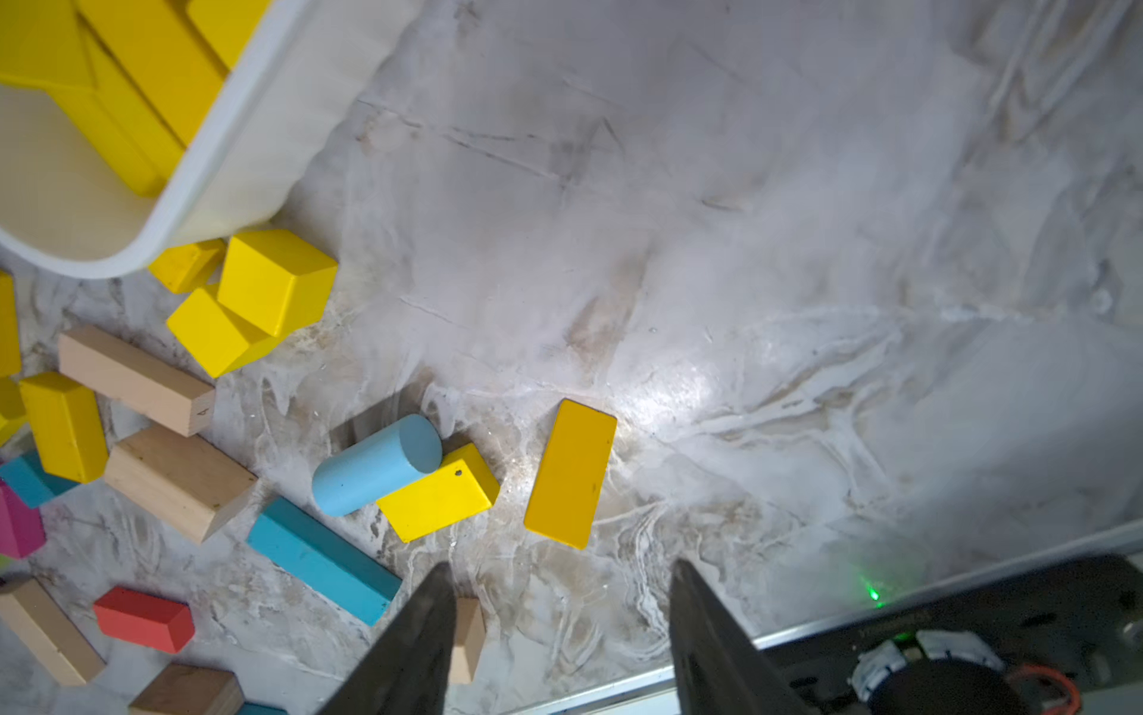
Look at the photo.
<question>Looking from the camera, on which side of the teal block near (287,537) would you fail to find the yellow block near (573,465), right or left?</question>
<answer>left</answer>
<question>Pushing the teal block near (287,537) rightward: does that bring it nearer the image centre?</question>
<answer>yes</answer>
